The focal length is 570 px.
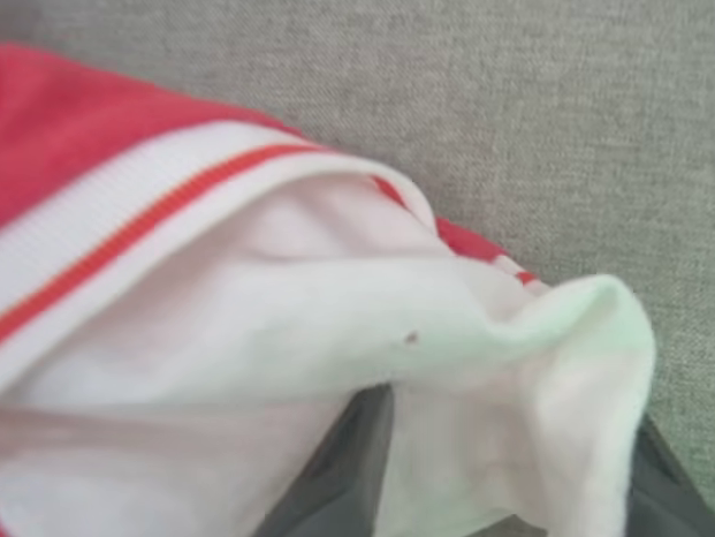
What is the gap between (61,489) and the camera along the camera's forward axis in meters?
0.079

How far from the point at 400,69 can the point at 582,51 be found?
0.042m

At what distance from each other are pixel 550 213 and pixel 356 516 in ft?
0.243

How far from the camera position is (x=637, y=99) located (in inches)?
4.70

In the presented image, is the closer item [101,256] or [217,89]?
[101,256]

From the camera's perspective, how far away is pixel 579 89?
12.4 cm

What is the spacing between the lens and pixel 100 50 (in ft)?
0.535

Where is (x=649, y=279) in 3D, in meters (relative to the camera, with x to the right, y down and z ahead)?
(0.061, 0.002, 0.111)

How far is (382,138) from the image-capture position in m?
0.135

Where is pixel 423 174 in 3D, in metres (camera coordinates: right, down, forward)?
(0.015, -0.021, 0.130)

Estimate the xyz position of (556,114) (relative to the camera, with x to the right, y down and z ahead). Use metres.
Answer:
(0.044, -0.035, 0.124)

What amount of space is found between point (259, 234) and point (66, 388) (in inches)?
1.11

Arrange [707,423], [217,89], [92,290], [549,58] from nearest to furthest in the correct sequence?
[92,290], [707,423], [549,58], [217,89]

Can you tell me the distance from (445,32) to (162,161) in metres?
0.086

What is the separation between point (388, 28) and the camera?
14.1 cm

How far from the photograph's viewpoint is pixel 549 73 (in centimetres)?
12.7

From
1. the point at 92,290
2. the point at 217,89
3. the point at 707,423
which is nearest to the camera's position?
the point at 92,290

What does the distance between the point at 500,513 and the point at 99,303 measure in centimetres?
8.1

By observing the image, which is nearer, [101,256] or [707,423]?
[101,256]

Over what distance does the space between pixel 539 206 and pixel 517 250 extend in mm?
11

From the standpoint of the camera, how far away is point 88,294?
7.1 cm

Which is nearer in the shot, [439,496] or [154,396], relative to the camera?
[154,396]

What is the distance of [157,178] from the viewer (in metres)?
0.076
